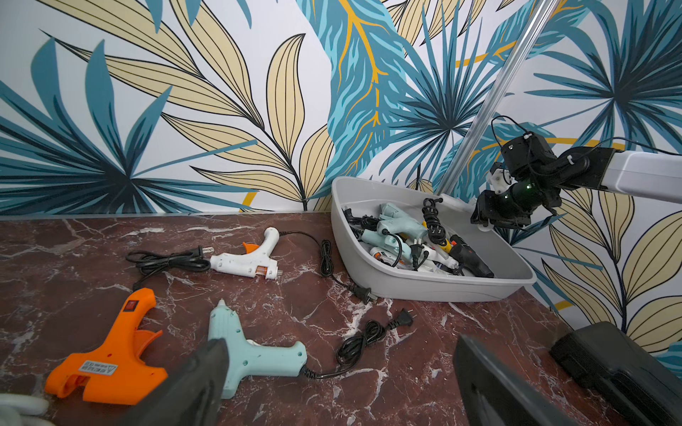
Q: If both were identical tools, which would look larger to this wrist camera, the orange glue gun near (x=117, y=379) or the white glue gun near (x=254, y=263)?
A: the orange glue gun
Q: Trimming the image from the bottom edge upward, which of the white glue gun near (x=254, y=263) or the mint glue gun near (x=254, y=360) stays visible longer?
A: the white glue gun
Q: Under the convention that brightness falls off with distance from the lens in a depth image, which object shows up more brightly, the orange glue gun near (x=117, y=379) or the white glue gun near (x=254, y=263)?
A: the orange glue gun
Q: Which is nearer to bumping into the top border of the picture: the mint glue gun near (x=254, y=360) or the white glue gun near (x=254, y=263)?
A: the white glue gun
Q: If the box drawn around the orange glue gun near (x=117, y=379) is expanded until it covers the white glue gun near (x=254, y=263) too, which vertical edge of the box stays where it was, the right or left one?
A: left
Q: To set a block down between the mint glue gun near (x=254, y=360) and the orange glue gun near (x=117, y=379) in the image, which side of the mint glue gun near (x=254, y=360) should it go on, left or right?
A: left
